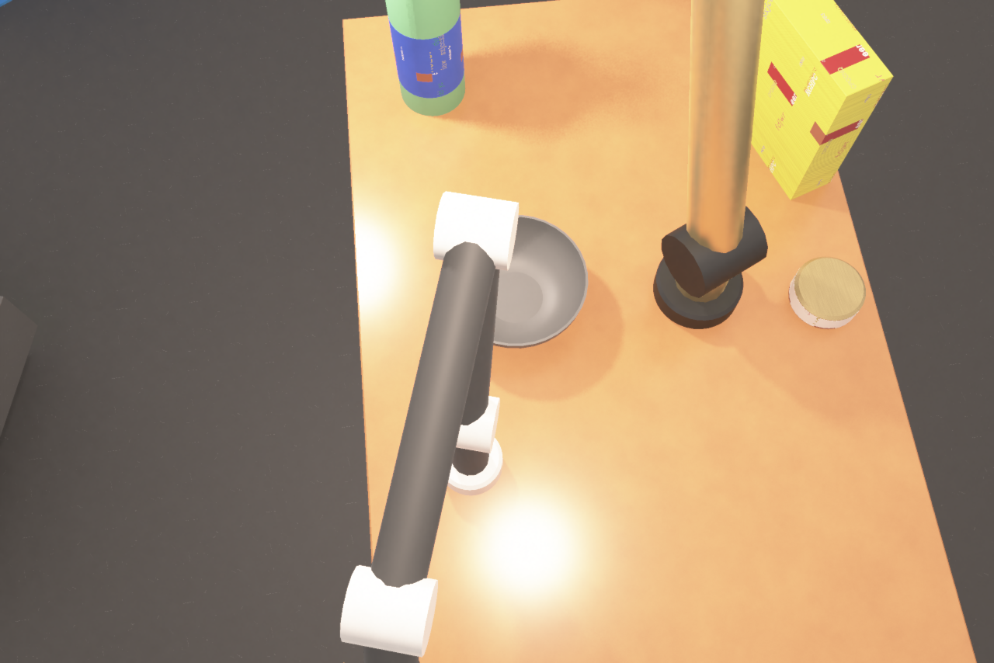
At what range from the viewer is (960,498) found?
2.023m

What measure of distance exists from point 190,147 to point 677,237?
1.683m

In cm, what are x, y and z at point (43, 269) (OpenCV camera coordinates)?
(-107.0, -14.6, 225.1)

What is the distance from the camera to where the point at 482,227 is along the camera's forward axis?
74.5cm

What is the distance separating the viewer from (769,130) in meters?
1.203

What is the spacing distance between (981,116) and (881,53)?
296mm

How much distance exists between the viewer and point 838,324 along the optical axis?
1141 millimetres

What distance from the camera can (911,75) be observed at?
244.0 cm

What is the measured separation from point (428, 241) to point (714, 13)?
0.519m

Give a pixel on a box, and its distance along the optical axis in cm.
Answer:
[811,91], 108.1 cm

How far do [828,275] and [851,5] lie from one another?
1.684 m

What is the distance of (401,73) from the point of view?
122.7 cm

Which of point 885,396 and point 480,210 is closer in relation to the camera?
point 480,210

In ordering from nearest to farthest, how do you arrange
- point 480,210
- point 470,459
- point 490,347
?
point 480,210 → point 490,347 → point 470,459

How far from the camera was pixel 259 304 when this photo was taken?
2.211 metres

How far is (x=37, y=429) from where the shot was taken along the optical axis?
2100 millimetres

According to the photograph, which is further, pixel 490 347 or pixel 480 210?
pixel 490 347

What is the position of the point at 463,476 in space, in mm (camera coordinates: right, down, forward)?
(-37, 160, 1058)
